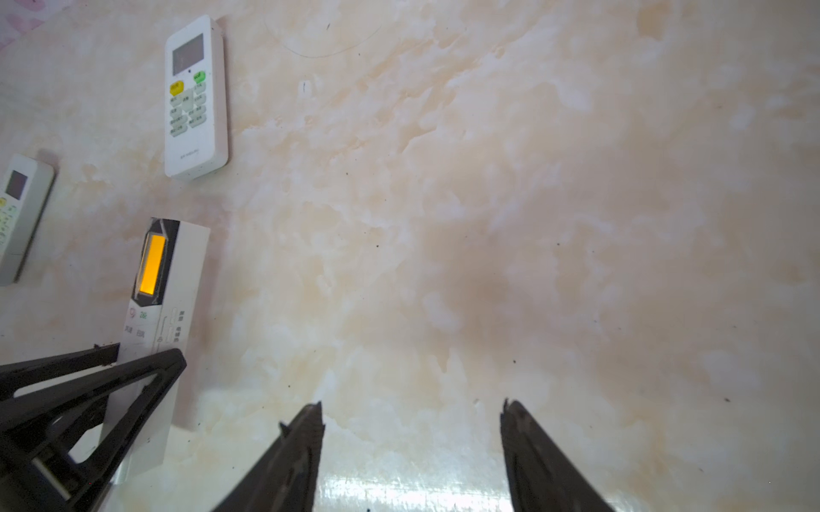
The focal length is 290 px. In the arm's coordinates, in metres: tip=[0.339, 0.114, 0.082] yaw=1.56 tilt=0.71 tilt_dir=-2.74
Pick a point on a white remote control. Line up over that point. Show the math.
White remote control: pixel (194, 56)
Spot straight below the gripper: (446, 374)
Error right in the picture ≈ -0.203 m
Error up in the picture ≈ 0.234 m
Picture right, in the arm's axes = (cos(yaw), sin(yaw)) = (cos(1.56), sin(1.56)) = (0.011, 1.000)
Picture up, in the arm's axes = (-sin(yaw), cos(yaw)) = (-1.000, 0.011)
Move = error right · picture right + error up · picture up = -0.203 · (0.011, 1.000) + 0.234 · (-1.000, 0.011) = (-0.236, -0.200) m
Target = tip + move = (0.339, 0.114) + (-0.236, -0.200) = (0.103, -0.086) m
Length of the move = √((-0.236)² + (-0.200)²) = 0.309 m
Lined up before the move (within 0.02 m)? 0.309 ≥ 0.02, so no
